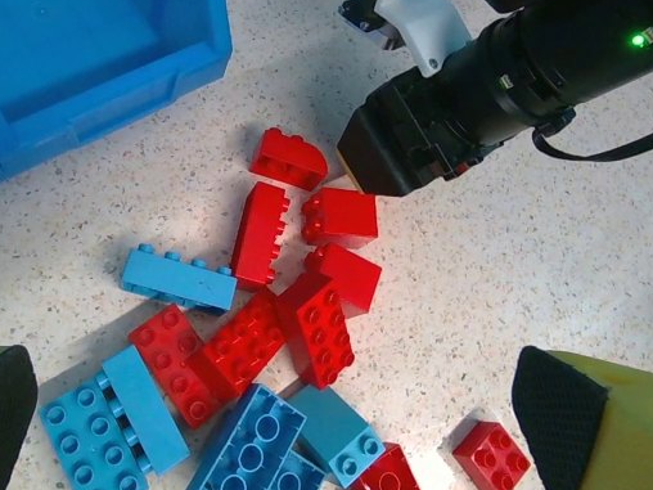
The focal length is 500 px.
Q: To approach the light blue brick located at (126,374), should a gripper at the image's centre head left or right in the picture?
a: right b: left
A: b: left
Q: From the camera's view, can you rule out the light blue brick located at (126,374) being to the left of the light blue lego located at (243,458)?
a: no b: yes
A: a: no
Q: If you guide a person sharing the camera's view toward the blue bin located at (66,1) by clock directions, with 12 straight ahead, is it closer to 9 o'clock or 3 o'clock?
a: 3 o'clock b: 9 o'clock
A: b: 9 o'clock
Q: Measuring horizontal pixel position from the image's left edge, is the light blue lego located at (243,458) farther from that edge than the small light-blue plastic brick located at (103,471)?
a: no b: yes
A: b: yes
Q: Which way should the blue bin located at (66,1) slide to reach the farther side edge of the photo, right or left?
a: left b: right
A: b: right
